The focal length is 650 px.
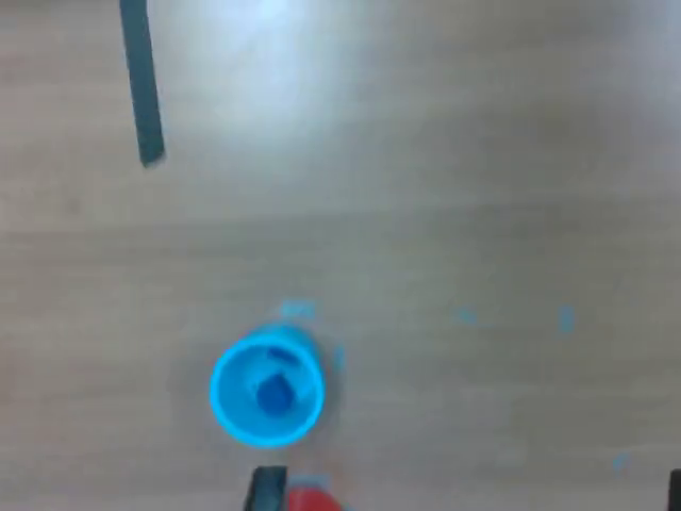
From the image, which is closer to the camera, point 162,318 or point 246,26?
point 246,26

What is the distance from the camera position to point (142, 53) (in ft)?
1.900

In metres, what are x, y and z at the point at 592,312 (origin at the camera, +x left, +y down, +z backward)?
(-0.235, 0.051, -0.609)

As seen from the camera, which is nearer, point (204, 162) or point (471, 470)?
point (204, 162)

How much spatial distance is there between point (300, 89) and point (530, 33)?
7.98 inches

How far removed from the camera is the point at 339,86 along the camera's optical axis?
57.6 cm

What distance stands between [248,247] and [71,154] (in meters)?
0.180

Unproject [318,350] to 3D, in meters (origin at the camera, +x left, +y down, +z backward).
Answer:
(0.020, 0.091, -0.630)

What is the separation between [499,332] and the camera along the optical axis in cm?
61.7

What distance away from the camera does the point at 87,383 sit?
0.647 m

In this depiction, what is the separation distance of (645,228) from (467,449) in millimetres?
267

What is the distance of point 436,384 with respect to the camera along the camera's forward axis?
63.1 cm

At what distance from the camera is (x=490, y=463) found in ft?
2.117

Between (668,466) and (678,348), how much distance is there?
12.1 centimetres

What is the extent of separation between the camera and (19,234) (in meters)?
0.618

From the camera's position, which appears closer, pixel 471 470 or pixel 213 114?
pixel 213 114

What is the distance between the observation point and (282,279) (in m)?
0.616

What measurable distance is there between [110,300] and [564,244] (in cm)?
43.0

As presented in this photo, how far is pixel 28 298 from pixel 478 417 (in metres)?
0.450

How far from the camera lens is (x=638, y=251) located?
1.951 ft

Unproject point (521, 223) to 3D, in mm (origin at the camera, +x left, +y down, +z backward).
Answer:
(-166, -31, -594)
